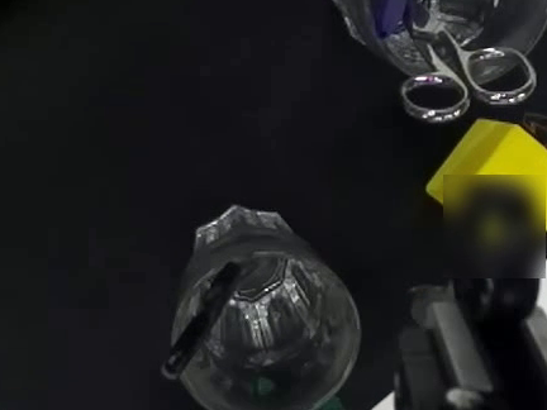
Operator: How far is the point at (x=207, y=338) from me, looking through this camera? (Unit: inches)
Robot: 14.1 inches
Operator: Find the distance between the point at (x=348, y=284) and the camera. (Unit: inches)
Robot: 19.1 inches
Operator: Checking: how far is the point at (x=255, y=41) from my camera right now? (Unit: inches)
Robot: 17.7 inches
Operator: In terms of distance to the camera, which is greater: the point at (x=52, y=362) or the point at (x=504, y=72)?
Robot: the point at (x=52, y=362)
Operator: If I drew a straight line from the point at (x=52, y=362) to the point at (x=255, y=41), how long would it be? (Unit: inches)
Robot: 8.1 inches
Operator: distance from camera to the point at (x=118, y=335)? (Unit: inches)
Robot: 18.7 inches
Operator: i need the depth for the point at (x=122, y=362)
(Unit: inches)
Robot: 18.9 inches
